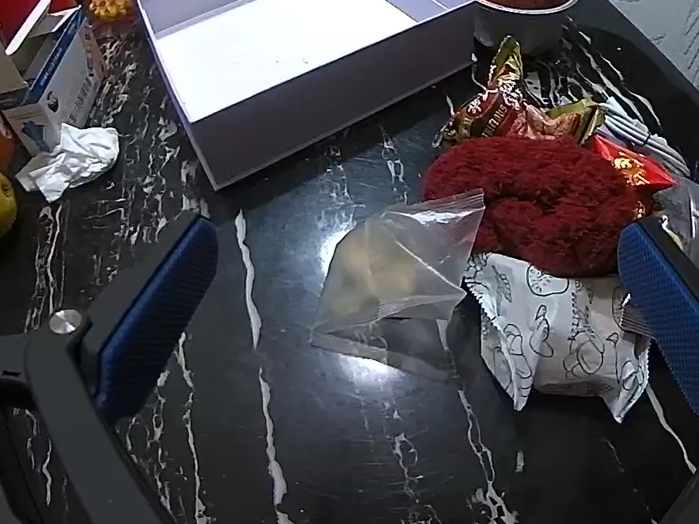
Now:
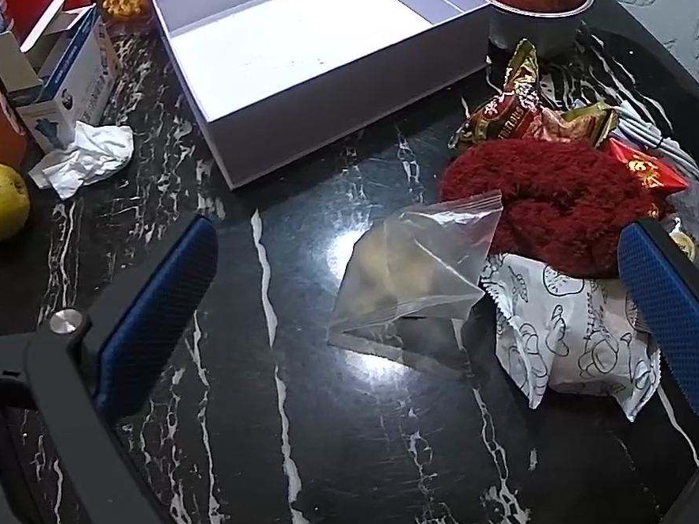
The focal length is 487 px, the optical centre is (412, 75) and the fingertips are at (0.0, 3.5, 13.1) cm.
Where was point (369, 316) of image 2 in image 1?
[352, 316]
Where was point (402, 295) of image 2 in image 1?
[384, 296]
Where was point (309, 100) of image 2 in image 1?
[293, 99]
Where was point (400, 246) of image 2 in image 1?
[382, 246]
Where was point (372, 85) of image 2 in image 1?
[356, 83]
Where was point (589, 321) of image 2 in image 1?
[573, 321]
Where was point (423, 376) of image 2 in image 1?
[408, 377]
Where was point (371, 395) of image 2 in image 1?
[355, 396]
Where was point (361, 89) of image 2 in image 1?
[346, 88]
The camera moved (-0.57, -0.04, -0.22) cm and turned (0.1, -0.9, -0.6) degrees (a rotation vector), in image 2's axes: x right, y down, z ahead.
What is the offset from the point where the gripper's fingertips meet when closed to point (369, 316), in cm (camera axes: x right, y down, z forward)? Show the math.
Match in image 1: (352, 316)
Lens distortion: too large to triangulate
Estimated depth ≈ 21.5 cm
Right of the camera ≈ -2.1 cm
Down from the camera ≈ 11.7 cm
Offset = (right, down, depth) - fingertips = (-2.1, 11.7, 21.5) - (0.0, 3.5, 13.1) = (-2.1, 8.2, 8.4) cm
Between the fingers? no
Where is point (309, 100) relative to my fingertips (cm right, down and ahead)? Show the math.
Match in image 1: (293, 99)
Lens distortion: small
Without the rotation = (293, 99) rotated by (-0.1, 0.9, 0.6) degrees = (301, 99)
Disparity in x = 301 - 309 = -8 px, too small to triangulate
Estimated depth ≈ 29.9 cm
Right of the camera ≈ -6.5 cm
Down from the camera ≈ 1.6 cm
Offset = (right, down, depth) - fingertips = (-6.5, 1.6, 29.9) - (0.0, 3.5, 13.1) = (-6.5, -1.9, 16.8) cm
Between the fingers? no
